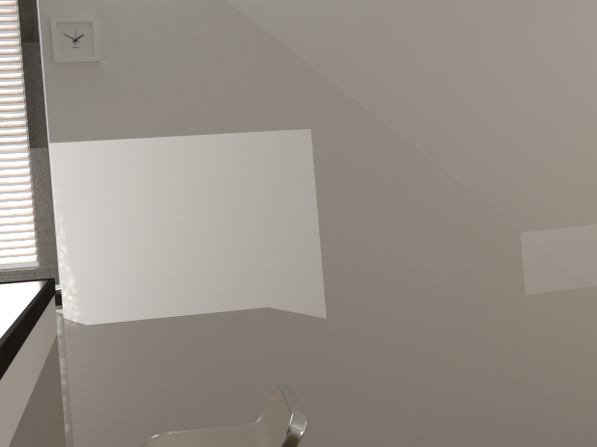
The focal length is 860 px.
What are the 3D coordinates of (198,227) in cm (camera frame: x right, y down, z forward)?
(-43, 2, 367)

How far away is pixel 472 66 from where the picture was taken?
3.91 m

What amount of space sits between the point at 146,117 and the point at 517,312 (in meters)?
1.92

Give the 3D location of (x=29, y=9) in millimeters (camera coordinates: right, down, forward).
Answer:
(-1162, -928, 3755)

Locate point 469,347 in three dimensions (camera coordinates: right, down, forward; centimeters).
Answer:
(79, 58, 394)

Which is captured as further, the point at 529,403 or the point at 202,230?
the point at 529,403

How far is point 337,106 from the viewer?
3779 millimetres

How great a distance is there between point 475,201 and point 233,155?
114 cm

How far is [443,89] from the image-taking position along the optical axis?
3.88 m

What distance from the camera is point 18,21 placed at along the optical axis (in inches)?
148

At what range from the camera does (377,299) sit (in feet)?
12.6

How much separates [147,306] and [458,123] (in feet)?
5.30

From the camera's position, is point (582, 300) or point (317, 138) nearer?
point (317, 138)

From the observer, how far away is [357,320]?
151 inches

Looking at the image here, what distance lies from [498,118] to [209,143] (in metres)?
1.34

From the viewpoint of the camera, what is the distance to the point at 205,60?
3.65 metres

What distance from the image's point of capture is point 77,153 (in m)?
3.56

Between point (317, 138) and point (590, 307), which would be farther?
point (590, 307)

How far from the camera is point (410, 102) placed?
3849 mm

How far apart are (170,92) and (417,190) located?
46.3 inches

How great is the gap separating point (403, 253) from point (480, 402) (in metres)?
0.80
